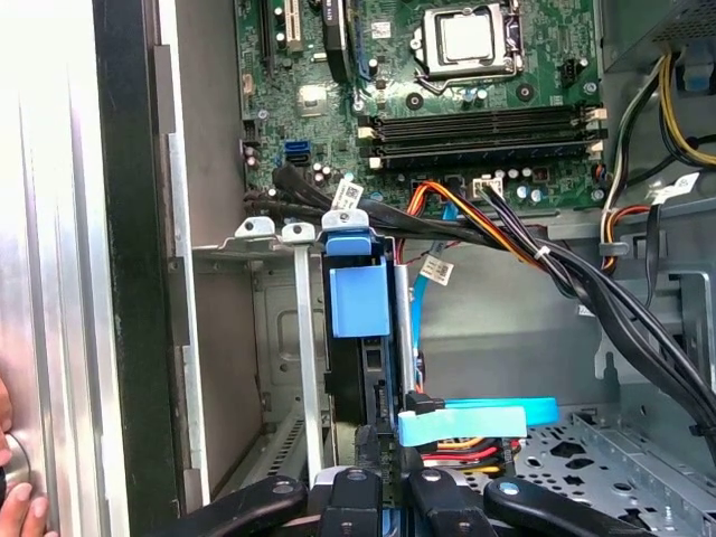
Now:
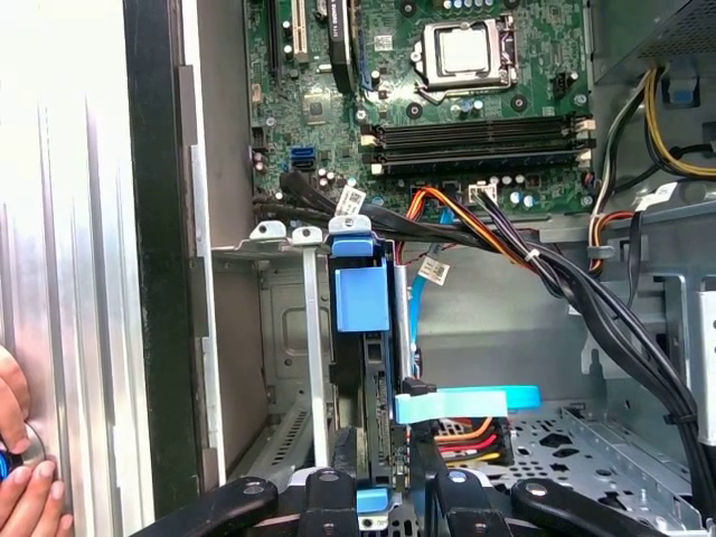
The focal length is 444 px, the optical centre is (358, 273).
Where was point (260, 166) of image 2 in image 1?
[251, 161]
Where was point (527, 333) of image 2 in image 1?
[535, 335]
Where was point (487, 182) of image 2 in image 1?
[492, 176]
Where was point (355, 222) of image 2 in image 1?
[351, 217]
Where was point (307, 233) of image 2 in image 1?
[298, 230]
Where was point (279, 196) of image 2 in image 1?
[272, 192]
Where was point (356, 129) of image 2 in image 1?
[353, 121]
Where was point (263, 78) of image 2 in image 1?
[255, 69]
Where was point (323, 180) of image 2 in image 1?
[319, 175]
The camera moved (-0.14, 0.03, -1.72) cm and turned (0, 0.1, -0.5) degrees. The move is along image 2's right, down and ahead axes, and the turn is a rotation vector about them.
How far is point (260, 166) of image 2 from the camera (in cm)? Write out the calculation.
Match in image 1: (251, 161)
Lens distortion: small
Without the rotation = (251, 161) rotated by (0, -0.1, 0.5) degrees = (251, 160)
Disparity in x = 251 − 260 = -9 px, too small to triangulate
Depth ≈ 32.3 cm
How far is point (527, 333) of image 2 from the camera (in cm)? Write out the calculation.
Match in image 1: (535, 335)
Lens distortion: small
Without the rotation = (535, 335) rotated by (0, -0.1, 0.5) degrees = (534, 336)
Disparity in x = 534 − 527 = 7 px, too small to triangulate
Depth ≈ 33.7 cm
